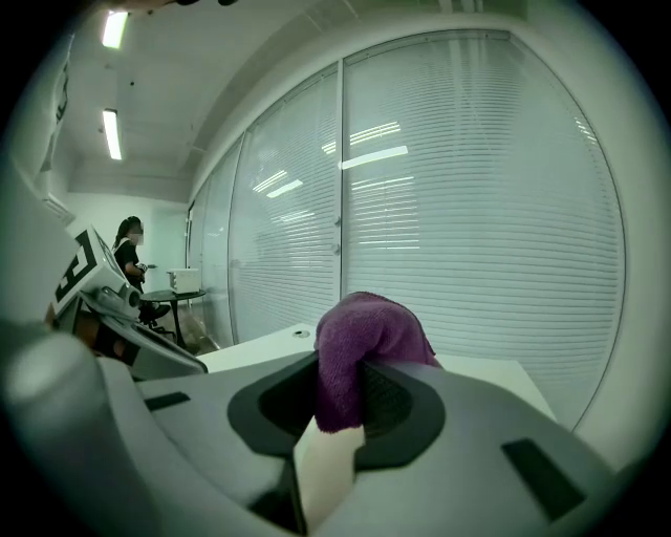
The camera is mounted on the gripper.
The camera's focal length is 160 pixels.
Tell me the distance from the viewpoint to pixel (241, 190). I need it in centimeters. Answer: 107.7
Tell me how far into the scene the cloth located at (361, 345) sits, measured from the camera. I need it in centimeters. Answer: 8.8
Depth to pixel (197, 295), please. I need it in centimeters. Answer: 138.3
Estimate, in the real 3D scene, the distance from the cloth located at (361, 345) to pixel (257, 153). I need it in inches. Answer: 56.6
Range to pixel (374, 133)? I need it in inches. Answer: 19.9
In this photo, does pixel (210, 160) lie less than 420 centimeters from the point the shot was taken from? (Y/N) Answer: Y
